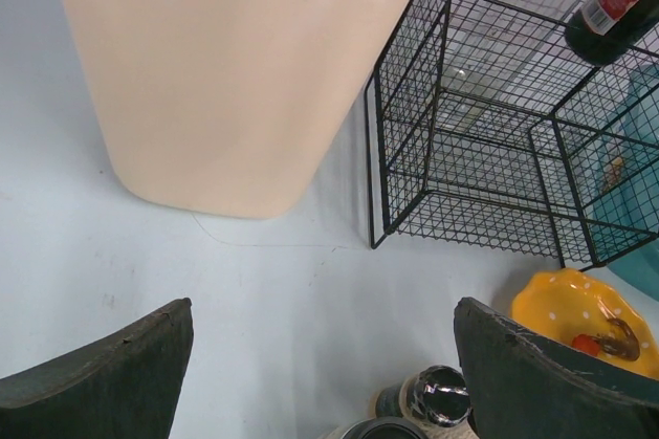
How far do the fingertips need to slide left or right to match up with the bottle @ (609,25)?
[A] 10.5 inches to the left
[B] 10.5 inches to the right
[B]
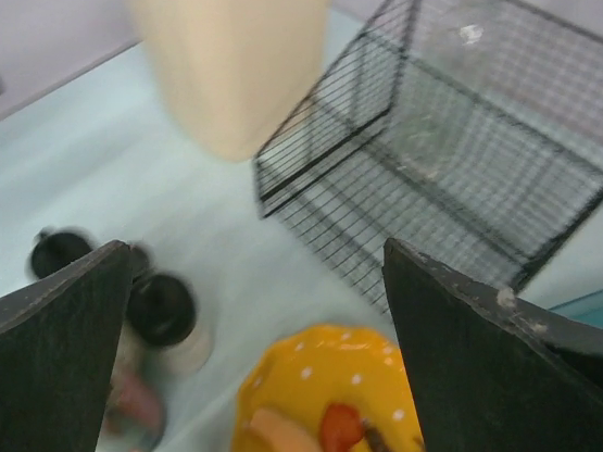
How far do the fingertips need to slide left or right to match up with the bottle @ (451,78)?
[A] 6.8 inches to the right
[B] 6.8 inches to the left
[A]
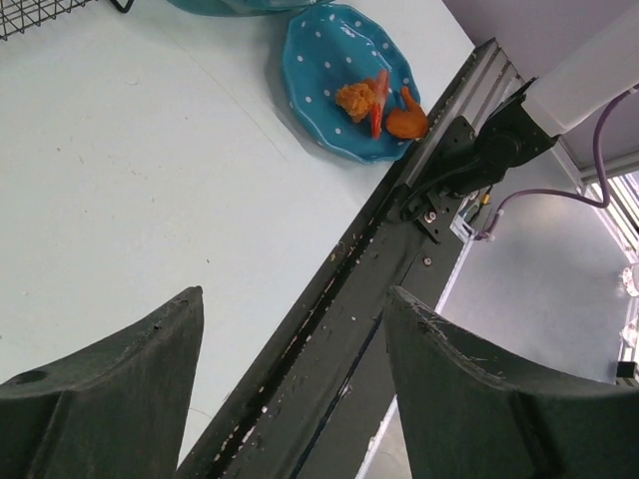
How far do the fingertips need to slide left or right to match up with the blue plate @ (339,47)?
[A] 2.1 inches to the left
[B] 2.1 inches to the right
[B]
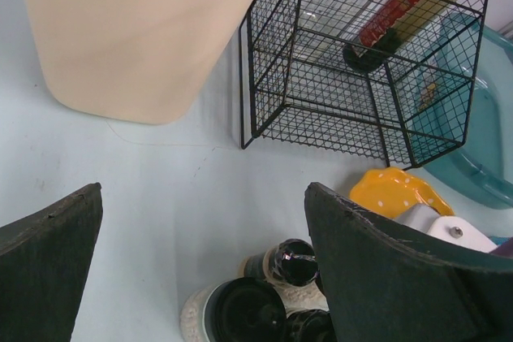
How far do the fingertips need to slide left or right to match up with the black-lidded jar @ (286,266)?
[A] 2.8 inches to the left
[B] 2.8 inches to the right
[B]
